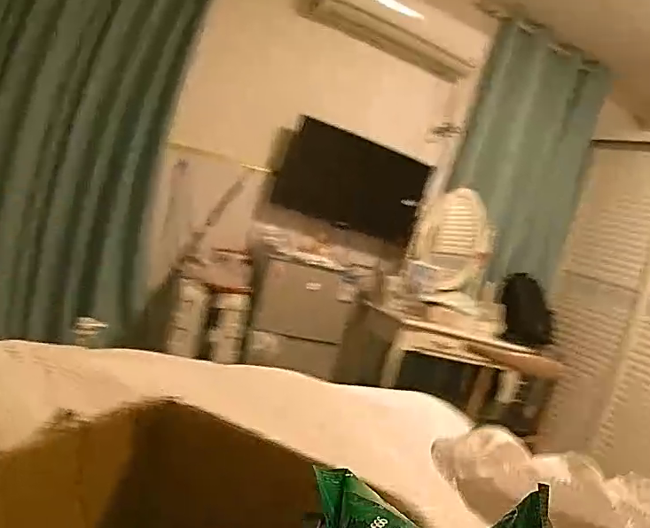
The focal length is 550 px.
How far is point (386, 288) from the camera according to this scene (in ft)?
8.204

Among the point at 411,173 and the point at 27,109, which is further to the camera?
the point at 411,173

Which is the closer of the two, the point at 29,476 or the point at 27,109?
the point at 29,476

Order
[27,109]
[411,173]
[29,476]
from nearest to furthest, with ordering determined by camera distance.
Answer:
[29,476], [27,109], [411,173]

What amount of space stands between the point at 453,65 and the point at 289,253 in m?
1.327

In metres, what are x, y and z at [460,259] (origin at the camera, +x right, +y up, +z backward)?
(0.681, 0.033, -2.727)

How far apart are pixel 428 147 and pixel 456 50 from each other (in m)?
0.527

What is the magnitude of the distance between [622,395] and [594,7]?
6.606 feet

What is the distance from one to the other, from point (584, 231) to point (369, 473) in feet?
9.029

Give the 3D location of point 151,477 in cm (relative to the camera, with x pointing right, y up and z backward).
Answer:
(-14.7, -16.4, -40.8)

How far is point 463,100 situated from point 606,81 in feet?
3.427

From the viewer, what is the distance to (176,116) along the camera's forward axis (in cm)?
231.9

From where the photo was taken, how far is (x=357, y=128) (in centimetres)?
256.3

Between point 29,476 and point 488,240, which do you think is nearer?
point 29,476

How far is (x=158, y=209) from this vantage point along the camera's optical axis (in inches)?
91.75

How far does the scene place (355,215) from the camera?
2.564 m

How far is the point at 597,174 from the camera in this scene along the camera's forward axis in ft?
9.653

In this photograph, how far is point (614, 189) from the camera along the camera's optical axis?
2.774 m

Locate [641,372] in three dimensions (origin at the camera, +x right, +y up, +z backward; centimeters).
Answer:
(150.3, -47.2, -226.5)

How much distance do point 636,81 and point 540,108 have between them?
72.8 centimetres

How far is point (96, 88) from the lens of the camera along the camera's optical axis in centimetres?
223.0

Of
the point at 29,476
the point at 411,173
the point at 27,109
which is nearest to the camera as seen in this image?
the point at 29,476

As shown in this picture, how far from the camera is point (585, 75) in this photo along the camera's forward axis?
9.694 ft
